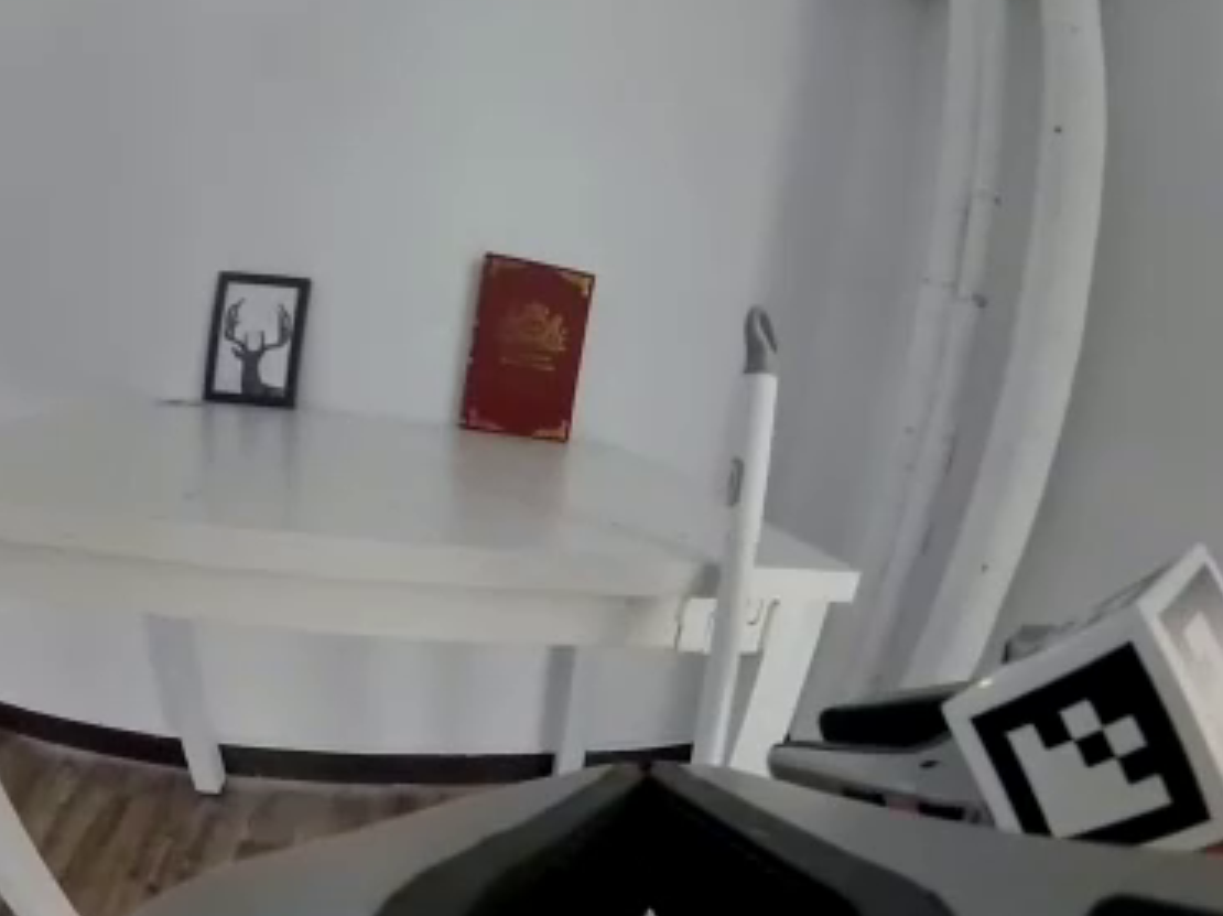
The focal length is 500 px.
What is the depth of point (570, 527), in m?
0.323
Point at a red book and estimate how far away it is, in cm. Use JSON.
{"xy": [533, 352], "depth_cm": 73.6}
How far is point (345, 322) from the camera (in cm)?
66.7
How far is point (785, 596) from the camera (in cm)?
32.1
